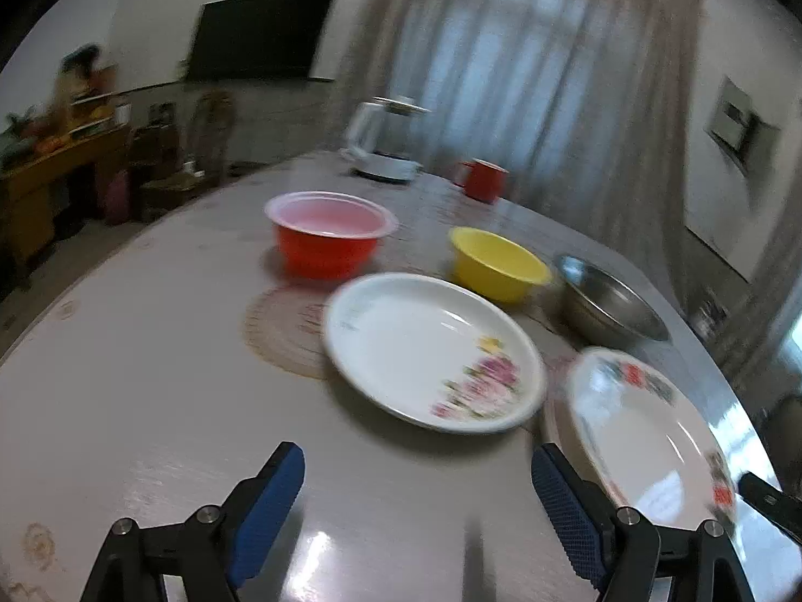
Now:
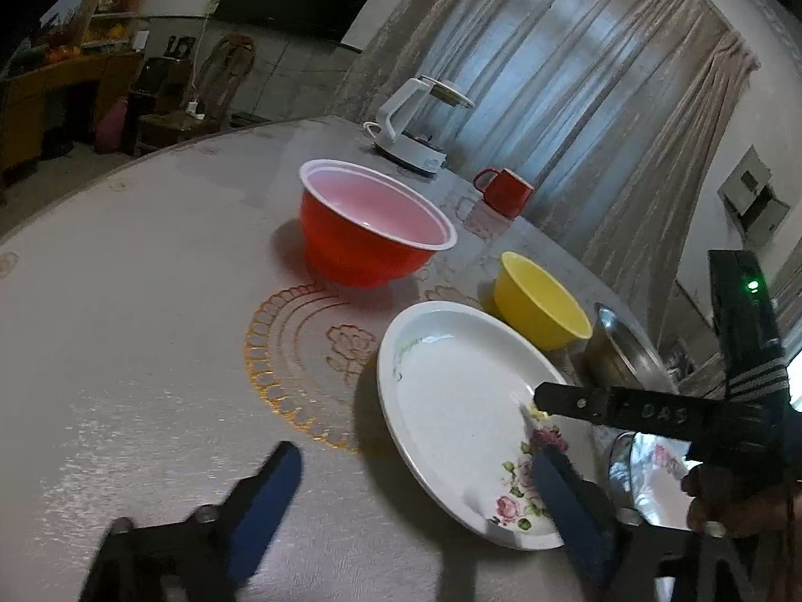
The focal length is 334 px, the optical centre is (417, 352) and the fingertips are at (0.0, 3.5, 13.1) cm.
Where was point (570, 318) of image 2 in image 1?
[521, 268]
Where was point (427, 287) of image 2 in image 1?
[389, 269]
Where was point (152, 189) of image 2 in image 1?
[169, 243]
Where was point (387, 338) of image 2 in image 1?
[333, 300]
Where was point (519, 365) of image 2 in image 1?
[464, 310]
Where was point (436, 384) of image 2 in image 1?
[385, 331]
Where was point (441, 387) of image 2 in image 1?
[389, 333]
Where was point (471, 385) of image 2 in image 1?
[418, 329]
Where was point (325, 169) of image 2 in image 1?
[289, 201]
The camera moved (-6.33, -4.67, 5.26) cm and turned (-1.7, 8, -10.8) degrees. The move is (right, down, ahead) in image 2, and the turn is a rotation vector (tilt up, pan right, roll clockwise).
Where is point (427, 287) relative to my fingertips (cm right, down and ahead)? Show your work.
In image 1: (389, 269)
Lens distortion: small
Without the rotation = (389, 269) rotated by (1.7, -8, 10.8) degrees = (359, 248)
Parallax in x = 359 - 427 = -68 px
Pixels from centre = 359 - 417 = -58 px
Depth = (focal length · move right - pixels from centre · move ahead) / parallax = (334 · (-6.33) - (-58) · 5.26) / (-68) = (-2114.22 - (-305.08)) / (-68) = -1809.14 / (-68) = 26.6 cm
Right of the camera = (x - centre x) · depth / focal length = (427 - 417) · 26.6 / 334 = 0.8 cm
Down from the camera = (y - centre y) · depth / focal length = (287 - 352) · 26.6 / 334 = -5.2 cm
From the fingertips = (right, down, depth) - fingertips = (0.8, -5.2, 26.6) - (0.0, 3.5, 13.1) = (0.8, -8.7, 13.5) cm
Would closing now pinch that exact spot? no
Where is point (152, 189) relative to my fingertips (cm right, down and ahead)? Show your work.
In image 1: (169, 243)
Lens distortion: too large to triangulate
Estimated depth ≈ 17.0 cm
Right of the camera ≈ -20.1 cm
Down from the camera ≈ -12.3 cm
From the fingertips = (right, down, depth) - fingertips = (-20.1, -12.3, 17.0) - (0.0, 3.5, 13.1) = (-20.1, -15.8, 3.9) cm
Would closing now pinch that exact spot? no
